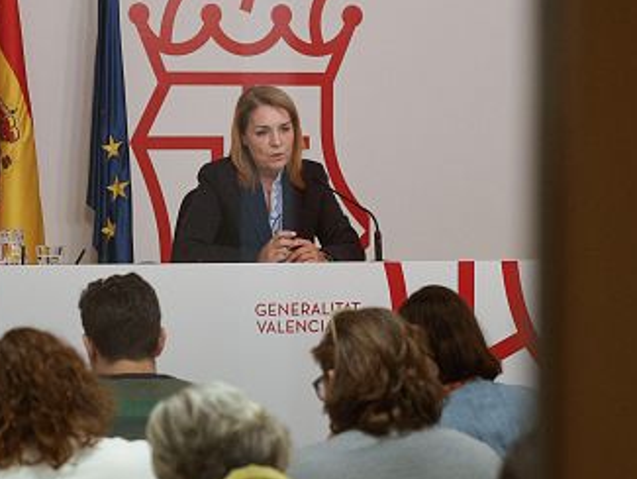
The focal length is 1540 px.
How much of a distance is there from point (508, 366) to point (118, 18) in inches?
84.4

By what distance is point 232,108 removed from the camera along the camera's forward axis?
555 cm

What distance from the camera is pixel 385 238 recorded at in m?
5.82

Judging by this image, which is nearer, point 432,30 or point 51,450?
point 51,450

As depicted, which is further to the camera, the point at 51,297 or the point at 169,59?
the point at 169,59

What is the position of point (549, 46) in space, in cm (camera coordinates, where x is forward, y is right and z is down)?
(38, 6, -5)

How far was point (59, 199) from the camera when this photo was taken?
17.8ft

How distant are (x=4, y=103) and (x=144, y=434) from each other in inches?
101

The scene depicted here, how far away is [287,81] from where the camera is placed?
18.3 feet

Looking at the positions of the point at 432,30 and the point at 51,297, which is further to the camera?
the point at 432,30

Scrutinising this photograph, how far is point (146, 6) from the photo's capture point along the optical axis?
545 centimetres

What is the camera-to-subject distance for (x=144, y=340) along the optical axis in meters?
3.24

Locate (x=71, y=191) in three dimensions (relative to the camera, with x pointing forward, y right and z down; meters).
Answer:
(5.43, -0.88, -0.17)

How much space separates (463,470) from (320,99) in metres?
3.61

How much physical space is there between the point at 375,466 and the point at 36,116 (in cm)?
350

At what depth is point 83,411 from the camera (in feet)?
7.55

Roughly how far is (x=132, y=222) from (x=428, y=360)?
10.5 feet

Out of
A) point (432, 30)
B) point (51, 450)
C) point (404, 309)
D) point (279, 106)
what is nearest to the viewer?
point (51, 450)

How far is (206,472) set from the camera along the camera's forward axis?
1.95 metres

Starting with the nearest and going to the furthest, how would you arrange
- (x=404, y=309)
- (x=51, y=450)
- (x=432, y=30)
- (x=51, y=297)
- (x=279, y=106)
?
(x=51, y=450)
(x=404, y=309)
(x=51, y=297)
(x=279, y=106)
(x=432, y=30)

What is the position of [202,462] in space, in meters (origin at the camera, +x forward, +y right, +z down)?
(1.95, -0.15, 0.28)

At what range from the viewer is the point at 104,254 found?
5278mm

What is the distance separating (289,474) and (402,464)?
0.16 meters
